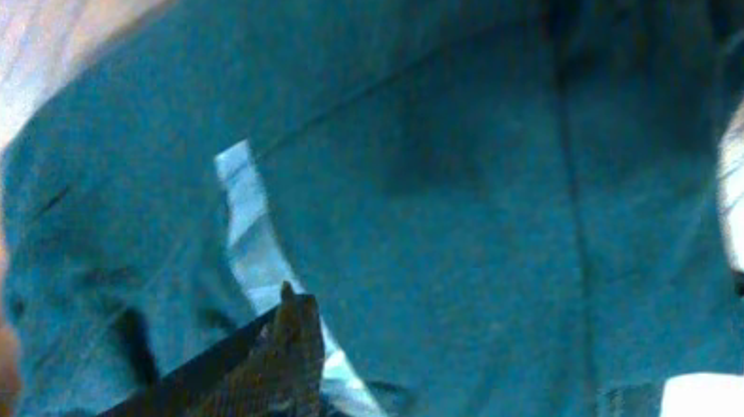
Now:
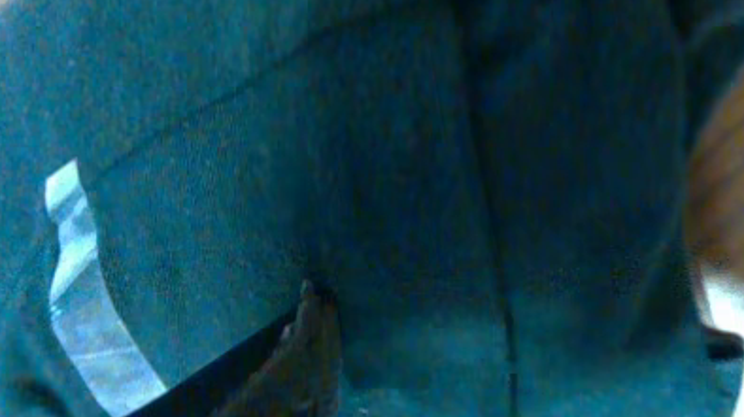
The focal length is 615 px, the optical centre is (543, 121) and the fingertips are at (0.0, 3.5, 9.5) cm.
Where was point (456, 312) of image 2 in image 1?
[544, 258]
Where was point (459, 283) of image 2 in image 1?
[546, 236]
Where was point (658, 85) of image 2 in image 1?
[700, 84]
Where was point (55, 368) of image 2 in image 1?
[230, 300]
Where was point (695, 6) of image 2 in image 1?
[732, 20]
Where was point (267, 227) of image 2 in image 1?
[399, 193]
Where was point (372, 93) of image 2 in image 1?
[485, 90]
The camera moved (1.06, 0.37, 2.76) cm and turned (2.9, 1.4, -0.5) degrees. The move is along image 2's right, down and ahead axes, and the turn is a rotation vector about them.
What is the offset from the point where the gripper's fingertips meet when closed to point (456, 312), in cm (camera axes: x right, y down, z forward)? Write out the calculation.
In image 1: (544, 258)
Lens distortion: small
Corrected for the turn = (544, 258) rotated by (-2.9, -1.4, 0.5) degrees = (528, 291)
Shift in x = 528 - 456 = 72 px
Pixels from centre = 528 - 543 = -15 px
Depth = (focal length * move right - pixels from centre * move ahead) / shift = (615 * 1.06 - (-15) * 2.76) / 72 = (651.9 - (-41.4)) / 72 = 693.3 / 72 = 9.6 cm
Right of the camera = (x - centre x) * depth / focal length = (456 - 543) * 9.6 / 615 = -1.4 cm
Down from the camera = (y - centre y) * depth / focal length = (312 - 121) * 9.6 / 615 = 3.0 cm
From the fingertips = (right, down, depth) - fingertips = (-1.4, 3.0, 9.6) - (0.0, 3.5, 9.5) = (-1.4, -0.5, 0.1) cm
Is that point where the fingertips would close? yes
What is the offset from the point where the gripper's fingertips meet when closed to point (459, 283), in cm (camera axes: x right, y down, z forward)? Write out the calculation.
In image 1: (546, 236)
Lens distortion: small
Corrected for the turn = (546, 236) rotated by (-2.9, -1.4, 0.5) degrees = (530, 269)
Shift in x = 530 - 459 = 71 px
Pixels from centre = 530 - 543 = -13 px
Depth = (focal length * move right - pixels from centre * move ahead) / shift = (615 * 1.06 - (-13) * 2.76) / 71 = (651.9 - (-35.88)) / 71 = 687.78 / 71 = 9.7 cm
Right of the camera = (x - centre x) * depth / focal length = (459 - 543) * 9.7 / 615 = -1.3 cm
Down from the camera = (y - centre y) * depth / focal length = (283 - 121) * 9.7 / 615 = 2.6 cm
From the fingertips = (right, down, depth) - fingertips = (-1.3, 2.6, 9.7) - (0.0, 3.5, 9.5) = (-1.3, -0.9, 0.2) cm
Is that point where the fingertips would close? maybe
